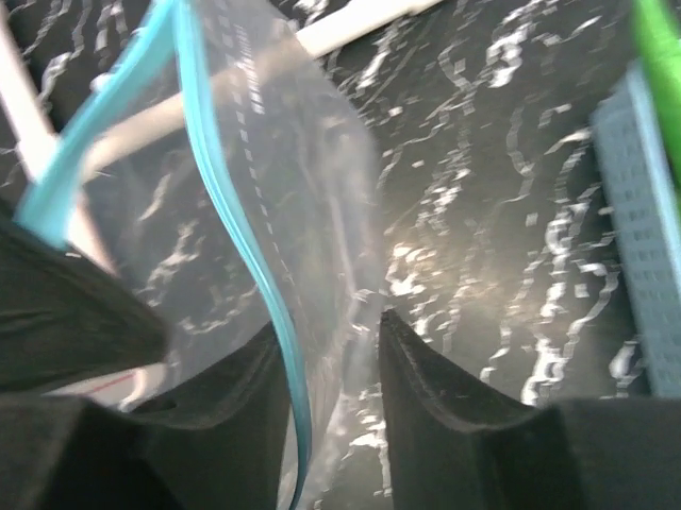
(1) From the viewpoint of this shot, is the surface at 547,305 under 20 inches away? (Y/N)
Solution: Y
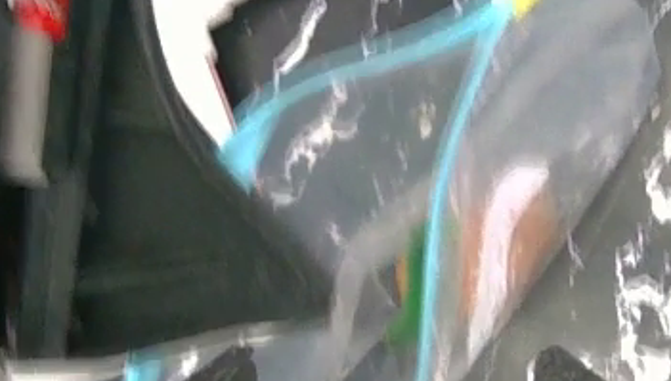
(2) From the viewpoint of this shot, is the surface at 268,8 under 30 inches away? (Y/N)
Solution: Y
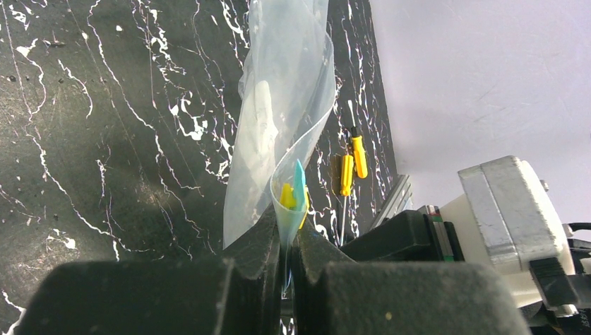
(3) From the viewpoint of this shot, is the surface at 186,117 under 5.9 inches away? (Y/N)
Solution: N
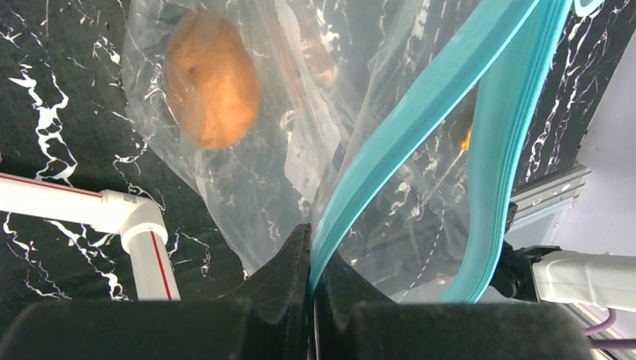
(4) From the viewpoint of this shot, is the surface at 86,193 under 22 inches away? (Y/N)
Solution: Y
